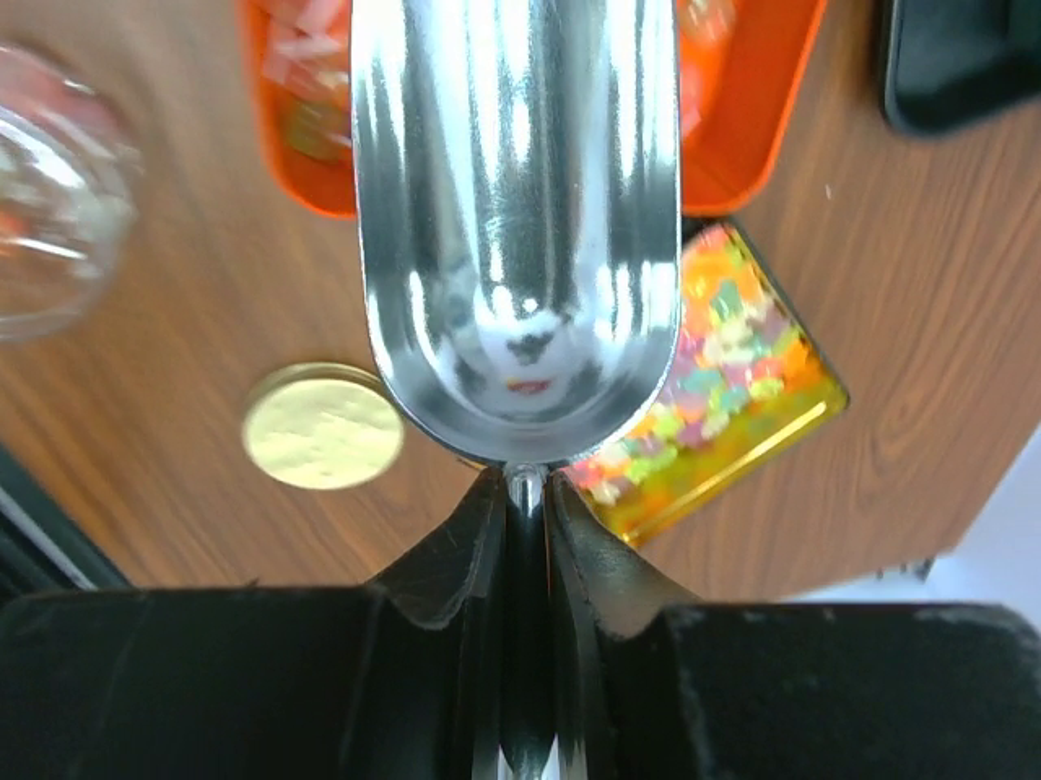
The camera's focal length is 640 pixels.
**Question:** What depth does the camera see the orange tray at 732,150 at? Round it. Don't use digits.
**Answer:** Ten inches

**Question:** How wide do my fingers need to spread to hold the gold lid at 322,429? Round it. Don't use digits.
**Answer:** Three inches

**Question:** Estimate depth: the metal scoop at 518,174. Round it. Don't use digits.
**Answer:** Five inches

